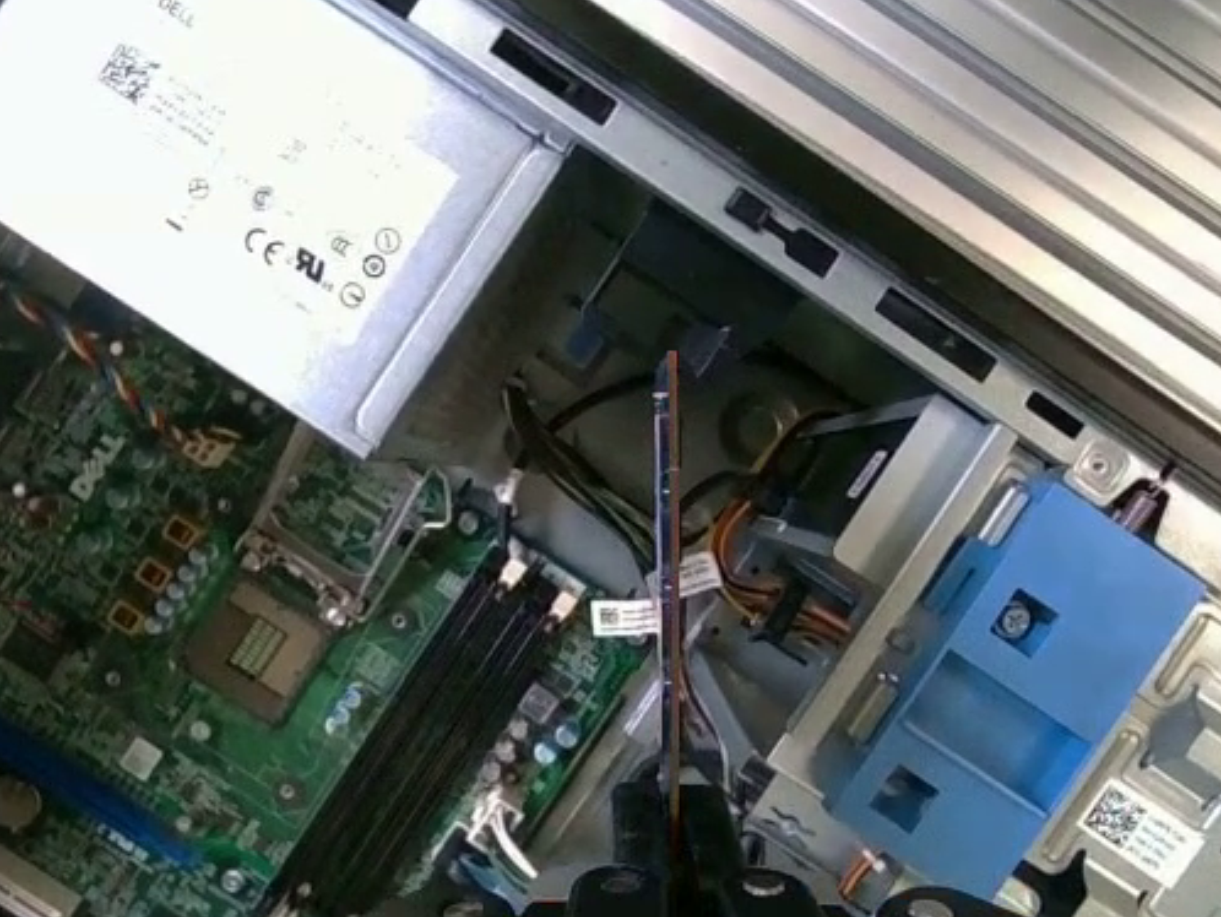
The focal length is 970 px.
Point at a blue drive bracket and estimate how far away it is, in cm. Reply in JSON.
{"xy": [1055, 619], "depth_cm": 19.6}
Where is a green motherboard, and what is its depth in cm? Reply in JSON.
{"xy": [167, 653], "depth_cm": 34.8}
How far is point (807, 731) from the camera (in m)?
0.200
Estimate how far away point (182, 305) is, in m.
0.203
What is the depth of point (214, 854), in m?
0.352
